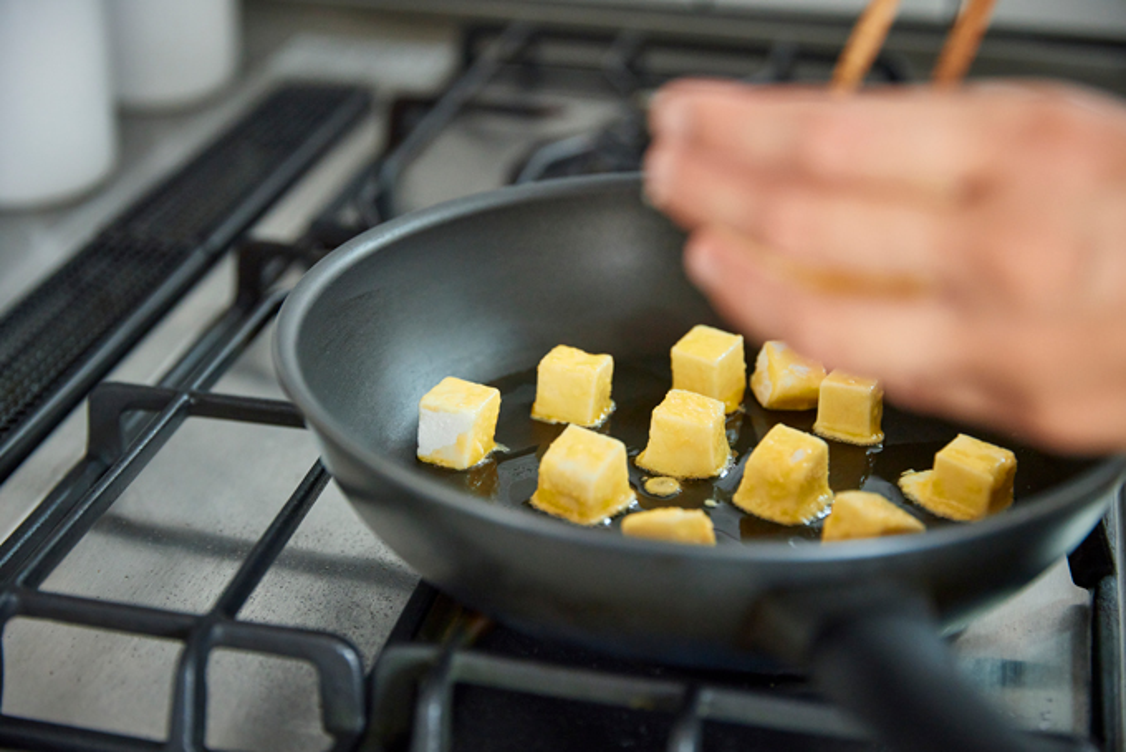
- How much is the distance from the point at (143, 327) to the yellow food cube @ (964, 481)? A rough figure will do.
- roughly 30 cm
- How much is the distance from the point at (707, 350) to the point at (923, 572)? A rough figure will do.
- roughly 15 cm
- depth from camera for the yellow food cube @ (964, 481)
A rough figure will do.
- roughly 48 cm
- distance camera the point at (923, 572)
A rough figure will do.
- roughly 39 cm
